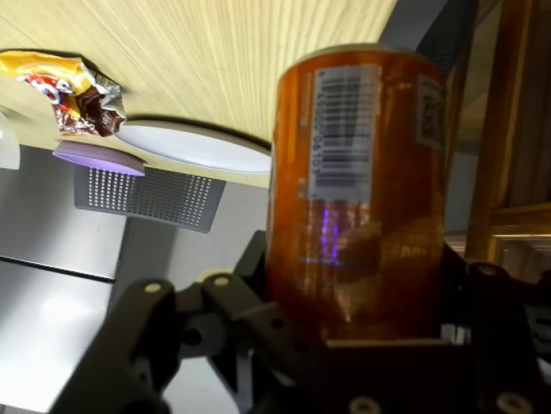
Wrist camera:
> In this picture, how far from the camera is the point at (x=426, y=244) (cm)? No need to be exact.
12cm.
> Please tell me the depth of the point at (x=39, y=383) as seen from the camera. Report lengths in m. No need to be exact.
1.75m.
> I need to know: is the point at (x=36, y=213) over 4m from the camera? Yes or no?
No.
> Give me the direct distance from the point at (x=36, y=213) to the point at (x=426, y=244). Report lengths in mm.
1944mm.
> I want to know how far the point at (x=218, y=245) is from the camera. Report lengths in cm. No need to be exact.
235cm.
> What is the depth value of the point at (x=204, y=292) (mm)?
118mm.
